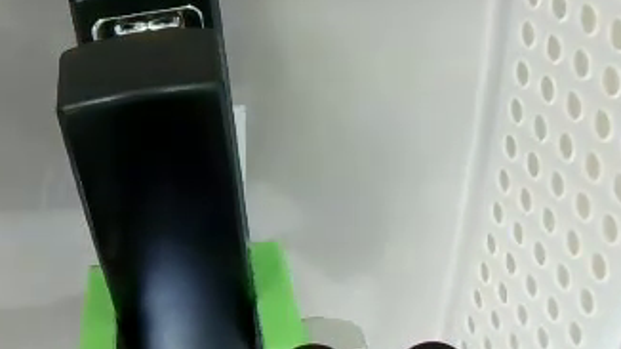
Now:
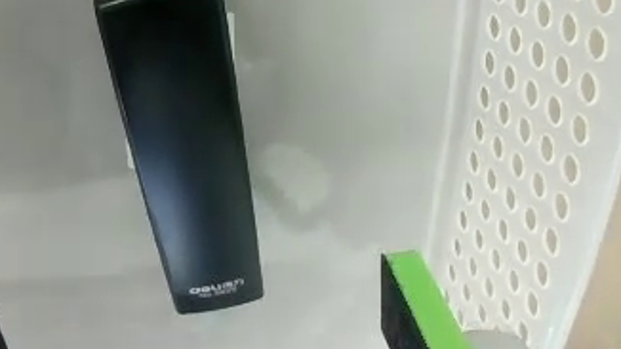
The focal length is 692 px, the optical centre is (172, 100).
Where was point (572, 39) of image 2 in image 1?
[603, 133]
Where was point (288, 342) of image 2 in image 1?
out of view
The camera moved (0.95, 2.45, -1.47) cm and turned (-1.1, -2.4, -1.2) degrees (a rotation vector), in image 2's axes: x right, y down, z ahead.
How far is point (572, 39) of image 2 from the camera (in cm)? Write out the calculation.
Same point in image 1: (603, 133)
Lens distortion: too large to triangulate
Depth by eye ≈ 16.3 cm
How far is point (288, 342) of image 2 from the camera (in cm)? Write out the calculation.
Same point in image 1: out of view, so can't triangulate
Depth by eye ≈ 25.9 cm
